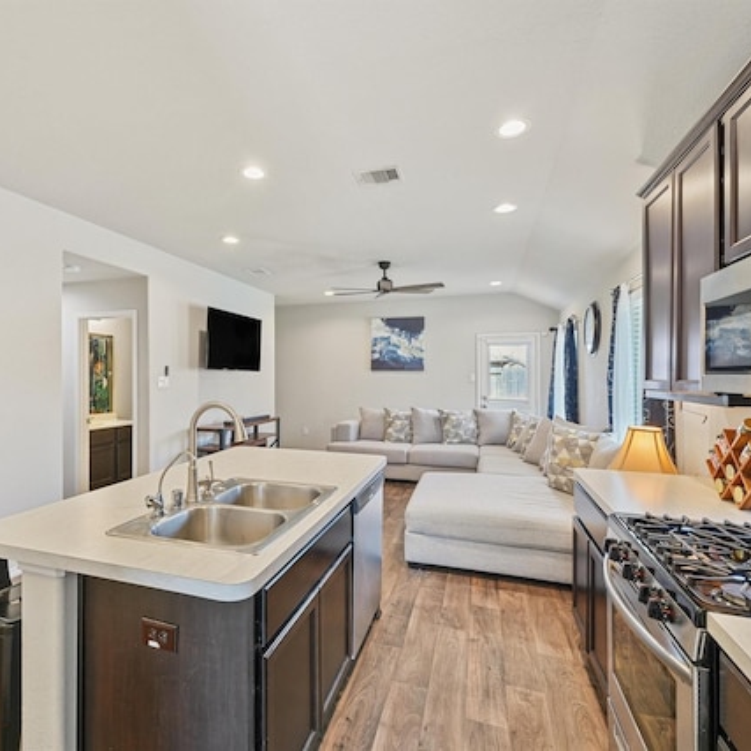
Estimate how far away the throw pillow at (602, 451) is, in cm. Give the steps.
Edge pixels: (611, 434), (592, 468)
Physical size: about 26.2 cm
Apparent size = sqrt((611 - 592)^2 + (468 - 434)^2) = 39 px
Focal length: about 460 px
Depth = focal length * physical size / apparent size = 460 * 26.2 / 39 = 309.0 cm
